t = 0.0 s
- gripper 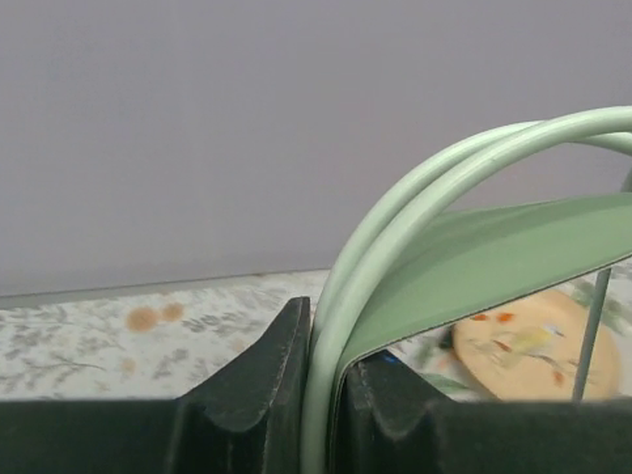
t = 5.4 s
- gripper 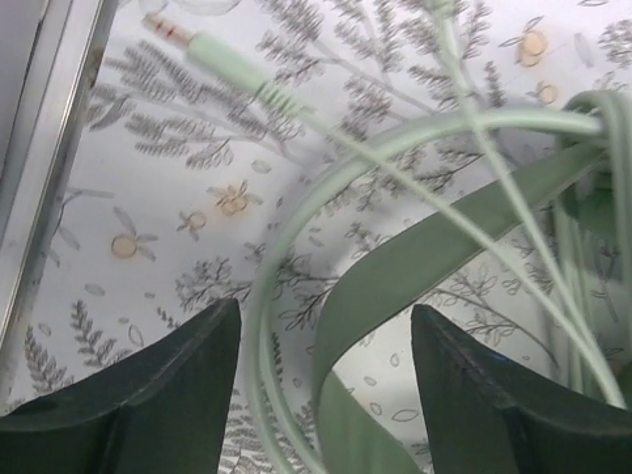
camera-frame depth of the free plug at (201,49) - 0.184 m.
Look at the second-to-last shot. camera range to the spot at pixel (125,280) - 0.724 m.
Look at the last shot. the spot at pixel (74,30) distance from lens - 0.182 m.
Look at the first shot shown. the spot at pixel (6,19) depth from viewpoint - 0.447 m.
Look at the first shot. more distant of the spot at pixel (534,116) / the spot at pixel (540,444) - The spot at pixel (534,116).
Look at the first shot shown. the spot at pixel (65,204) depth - 0.609 m.
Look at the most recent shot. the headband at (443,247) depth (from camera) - 0.146 m.
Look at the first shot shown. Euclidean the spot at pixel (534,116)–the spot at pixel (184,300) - 0.505 m.
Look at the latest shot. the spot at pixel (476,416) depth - 0.084 m.
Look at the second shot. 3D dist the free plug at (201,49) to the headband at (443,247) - 0.110 m.
